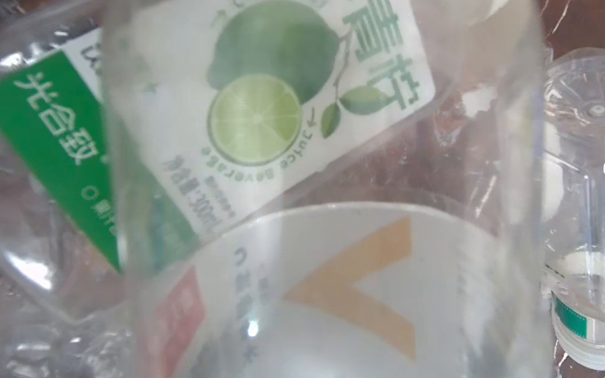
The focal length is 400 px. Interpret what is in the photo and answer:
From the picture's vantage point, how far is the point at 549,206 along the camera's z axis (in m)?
0.146

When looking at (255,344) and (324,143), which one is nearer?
(255,344)

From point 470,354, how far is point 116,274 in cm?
8.1

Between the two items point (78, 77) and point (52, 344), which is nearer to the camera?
point (78, 77)

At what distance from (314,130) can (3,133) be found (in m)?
0.064

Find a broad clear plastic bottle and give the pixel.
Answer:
(333, 322)

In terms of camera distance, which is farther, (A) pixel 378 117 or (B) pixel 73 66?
(A) pixel 378 117

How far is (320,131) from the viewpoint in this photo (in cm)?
10.5

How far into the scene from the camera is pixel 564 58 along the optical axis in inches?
5.93

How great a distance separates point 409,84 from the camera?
105 mm

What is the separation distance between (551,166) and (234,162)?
0.114m

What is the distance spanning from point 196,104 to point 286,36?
0.026m

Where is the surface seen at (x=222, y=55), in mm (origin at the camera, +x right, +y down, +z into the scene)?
(-18, -29, 92)

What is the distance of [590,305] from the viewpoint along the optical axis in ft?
0.550

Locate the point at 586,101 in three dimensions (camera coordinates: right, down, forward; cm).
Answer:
(10.7, -3.0, 13.3)

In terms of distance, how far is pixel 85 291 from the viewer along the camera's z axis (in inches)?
4.15

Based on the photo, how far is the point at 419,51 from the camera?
103 millimetres

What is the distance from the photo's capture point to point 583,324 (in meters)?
0.198
